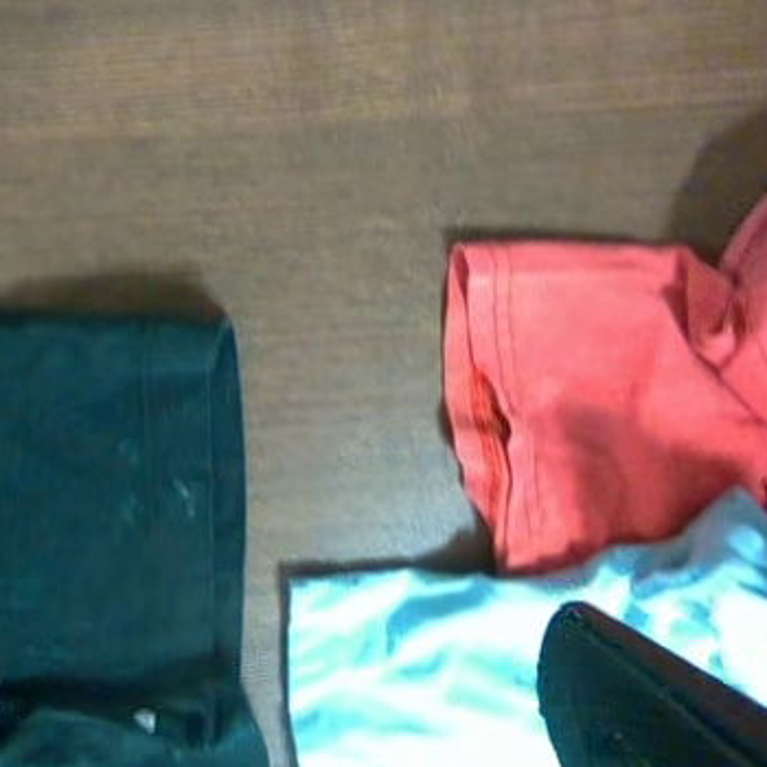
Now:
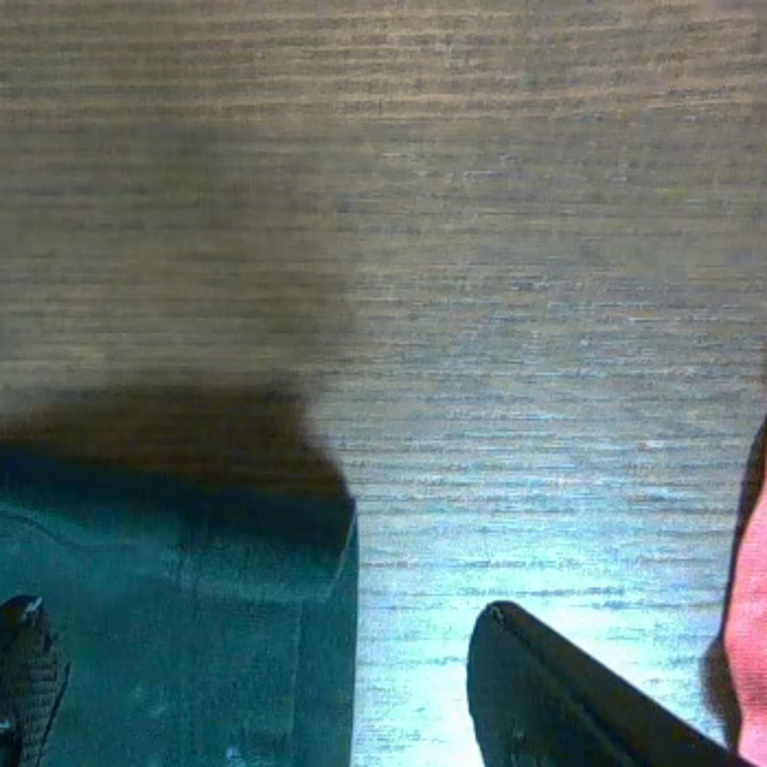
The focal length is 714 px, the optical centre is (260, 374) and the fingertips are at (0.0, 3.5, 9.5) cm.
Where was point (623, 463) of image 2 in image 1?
[374, 299]
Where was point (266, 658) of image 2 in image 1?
[192, 422]
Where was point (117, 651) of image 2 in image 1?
[110, 423]
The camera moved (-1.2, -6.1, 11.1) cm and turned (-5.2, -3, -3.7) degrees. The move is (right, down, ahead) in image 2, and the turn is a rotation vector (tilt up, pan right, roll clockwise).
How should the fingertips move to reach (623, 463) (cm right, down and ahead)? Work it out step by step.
Match in image 1: (374, 299)
Lens distortion: small
Without the rotation = (374, 299) rotated by (5.2, 3, 3.7) degrees = (421, 241)
Parallax in y = 241 - 463 = -222 px
Pixels from centre = 241 - 374 = -133 px
Depth = (focal length · move down - pixels from centre · move ahead) / parallax = (714 · (-6.1) - (-133) · 11.1) / (-222) = (-4355.4 - (-1476.3)) / (-222) = -2879.1 / (-222) = 13.0 cm
Right of the camera = (x - centre x) · depth / focal length = (623 - 260) · 13.0 / 714 = 6.6 cm
Down from the camera = (y - centre y) · depth / focal length = (463 - 374) · 13.0 / 714 = 1.6 cm
Offset = (right, down, depth) - fingertips = (6.6, 1.6, 13.0) - (0.0, 3.5, 9.5) = (6.6, -1.9, 3.5) cm
Between the fingers? no
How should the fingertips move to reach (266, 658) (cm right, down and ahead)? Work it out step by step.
Match in image 1: (192, 422)
Lens distortion: small
Without the rotation = (192, 422) rotated by (5.2, 3, 3.7) degrees = (229, 354)
Parallax in y = 354 - 658 = -304 px
Pixels from centre = 354 - 374 = -20 px
Depth = (focal length · move down - pixels from centre · move ahead) / parallax = (714 · (-6.1) - (-20) · 11.1) / (-304) = (-4355.4 - (-222)) / (-304) = -4133.4 / (-304) = 13.6 cm
Right of the camera = (x - centre x) · depth / focal length = (266 - 260) · 13.6 / 714 = 0.1 cm
Down from the camera = (y - centre y) · depth / focal length = (658 - 374) · 13.6 / 714 = 5.4 cm
Offset = (right, down, depth) - fingertips = (0.1, 5.4, 13.6) - (0.0, 3.5, 9.5) = (0.1, 1.9, 4.1) cm
Between the fingers? no
